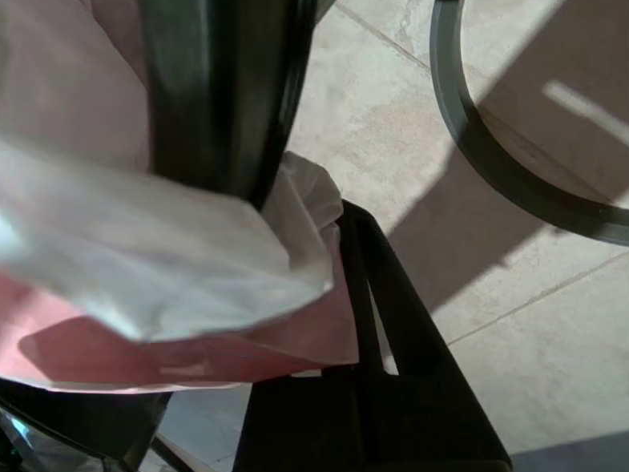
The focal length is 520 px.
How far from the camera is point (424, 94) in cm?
35.5

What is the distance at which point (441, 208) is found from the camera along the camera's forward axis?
1.350 feet

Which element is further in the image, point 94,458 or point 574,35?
point 94,458

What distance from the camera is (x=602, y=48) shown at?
0.29m

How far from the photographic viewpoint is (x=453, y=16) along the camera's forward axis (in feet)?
1.03

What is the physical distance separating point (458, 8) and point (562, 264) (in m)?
0.21

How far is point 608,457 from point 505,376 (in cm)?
13.6

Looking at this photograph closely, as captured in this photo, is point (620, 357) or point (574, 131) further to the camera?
point (620, 357)

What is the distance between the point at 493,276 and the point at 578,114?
0.16 metres

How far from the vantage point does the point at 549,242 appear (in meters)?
0.39

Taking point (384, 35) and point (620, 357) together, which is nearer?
point (384, 35)

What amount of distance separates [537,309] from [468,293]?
5.6 cm

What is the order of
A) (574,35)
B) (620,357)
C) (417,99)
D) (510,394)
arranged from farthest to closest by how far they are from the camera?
(510,394) → (620,357) → (417,99) → (574,35)

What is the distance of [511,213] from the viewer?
0.39 m

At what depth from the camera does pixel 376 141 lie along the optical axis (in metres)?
0.39

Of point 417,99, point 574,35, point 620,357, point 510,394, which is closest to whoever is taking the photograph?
point 574,35

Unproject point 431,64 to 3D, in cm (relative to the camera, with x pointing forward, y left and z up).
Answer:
(33.5, -7.5, 11.0)

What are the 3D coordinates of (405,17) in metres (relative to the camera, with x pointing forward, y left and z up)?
(0.327, -0.057, 0.137)

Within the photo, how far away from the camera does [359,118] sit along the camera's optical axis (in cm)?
38.5

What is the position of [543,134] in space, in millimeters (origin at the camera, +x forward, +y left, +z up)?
(338, -147, 65)

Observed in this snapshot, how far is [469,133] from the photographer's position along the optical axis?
0.35 m

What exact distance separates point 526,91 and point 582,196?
85mm
